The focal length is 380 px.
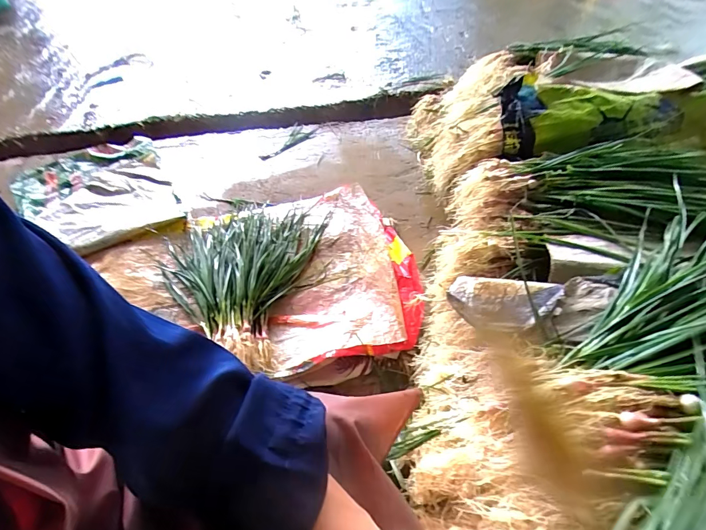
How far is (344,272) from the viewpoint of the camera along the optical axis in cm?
100.9

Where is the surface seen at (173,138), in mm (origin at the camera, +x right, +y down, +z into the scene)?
(-670, -471, 1407)

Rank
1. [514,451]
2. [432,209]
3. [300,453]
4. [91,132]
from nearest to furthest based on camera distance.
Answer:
[300,453] < [514,451] < [432,209] < [91,132]

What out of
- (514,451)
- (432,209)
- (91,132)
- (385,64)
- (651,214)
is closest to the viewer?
(514,451)

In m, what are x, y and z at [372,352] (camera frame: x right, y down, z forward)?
(0.042, 0.193, 0.828)

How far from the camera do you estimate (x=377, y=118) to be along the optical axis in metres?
1.67

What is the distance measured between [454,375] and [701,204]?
0.52 metres

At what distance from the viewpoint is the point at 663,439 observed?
1.131ft

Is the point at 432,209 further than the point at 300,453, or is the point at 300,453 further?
the point at 432,209

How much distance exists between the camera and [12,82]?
5.662 ft

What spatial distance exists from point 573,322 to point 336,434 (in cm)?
37.2

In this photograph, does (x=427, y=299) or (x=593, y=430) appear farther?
(x=427, y=299)

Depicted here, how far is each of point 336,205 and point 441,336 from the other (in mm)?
585

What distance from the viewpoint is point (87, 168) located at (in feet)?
4.33

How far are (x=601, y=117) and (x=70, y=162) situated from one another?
1644mm

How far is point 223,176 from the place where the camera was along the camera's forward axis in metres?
1.31

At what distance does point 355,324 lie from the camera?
88.7 cm

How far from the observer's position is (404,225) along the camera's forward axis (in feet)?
3.93

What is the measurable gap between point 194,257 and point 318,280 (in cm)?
33.9

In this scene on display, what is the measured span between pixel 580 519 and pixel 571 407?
0.10m

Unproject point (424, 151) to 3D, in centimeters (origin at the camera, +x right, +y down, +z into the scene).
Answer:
(26.6, -41.9, 139.7)

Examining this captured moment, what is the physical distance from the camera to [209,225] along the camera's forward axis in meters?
1.09

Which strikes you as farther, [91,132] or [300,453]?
[91,132]
